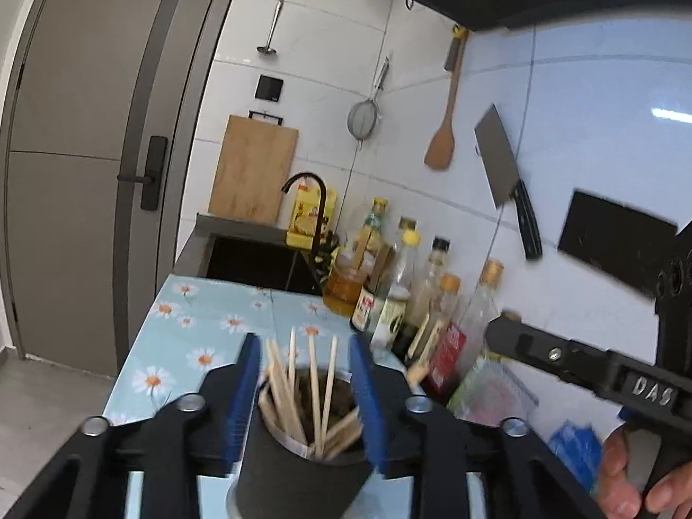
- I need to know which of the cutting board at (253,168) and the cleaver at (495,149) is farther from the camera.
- The cutting board
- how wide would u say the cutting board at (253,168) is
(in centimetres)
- About 25.7 centimetres
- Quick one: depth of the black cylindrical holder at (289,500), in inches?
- About 7.6 inches
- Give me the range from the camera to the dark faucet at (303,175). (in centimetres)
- About 100.8 centimetres
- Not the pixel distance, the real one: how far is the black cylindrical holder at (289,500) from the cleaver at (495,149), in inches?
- About 23.0 inches
